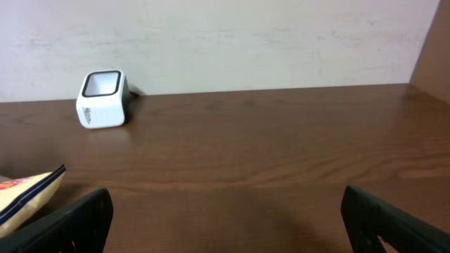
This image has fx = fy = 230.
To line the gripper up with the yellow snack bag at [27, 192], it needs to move 0.217 m to the left.
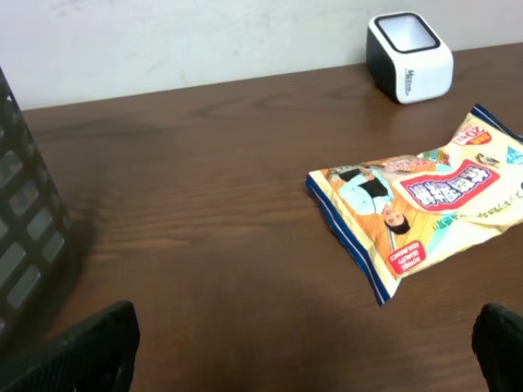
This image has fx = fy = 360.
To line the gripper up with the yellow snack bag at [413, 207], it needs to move 0.093 m to the right.
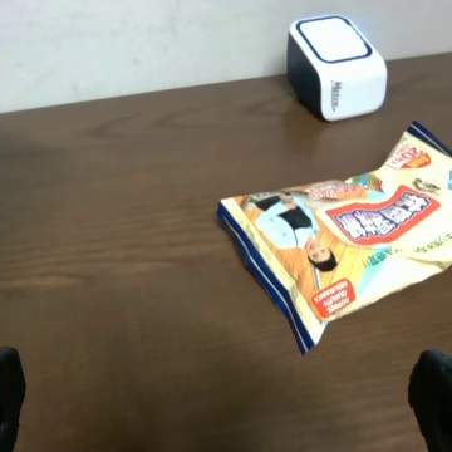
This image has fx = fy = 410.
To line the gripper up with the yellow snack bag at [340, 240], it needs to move 0.090 m to the right.
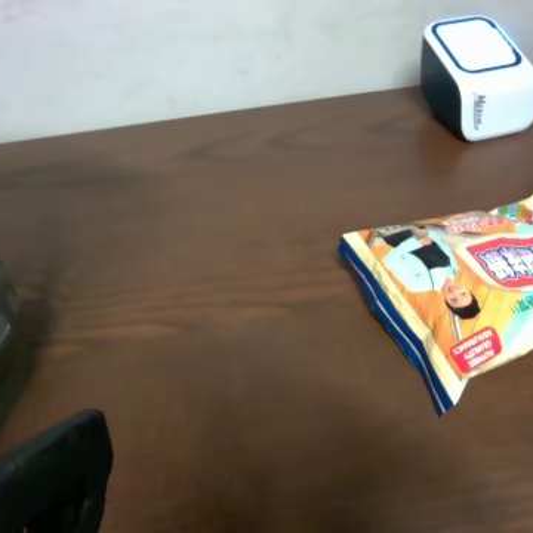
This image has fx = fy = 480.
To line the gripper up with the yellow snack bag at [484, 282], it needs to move 0.093 m to the right.
